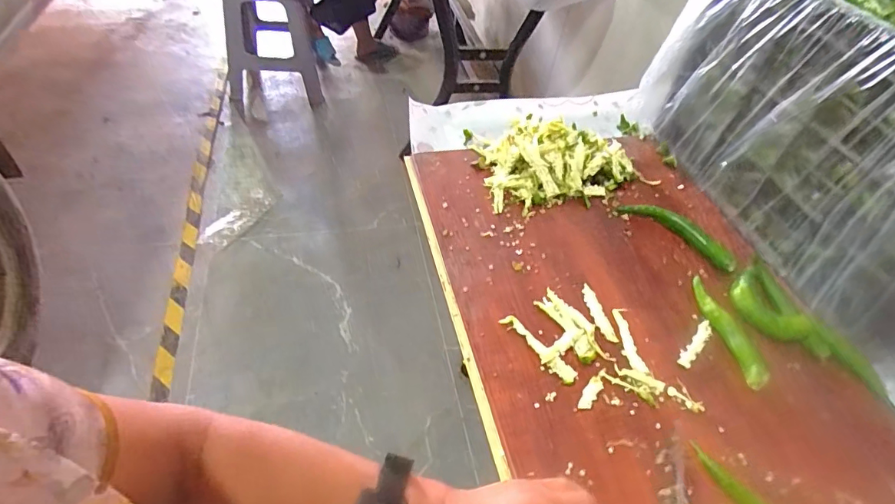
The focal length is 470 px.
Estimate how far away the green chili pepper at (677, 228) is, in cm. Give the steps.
Edge pixels: (621, 205), (735, 267)
Real span ≈ 16.0 cm
Span in the image = sqrt((735 - 621)^2 + (267 - 205)^2) = 130 px
Depth = focal length * real span / span in the image = 470 * 16.0 / 130 = 57.8 cm
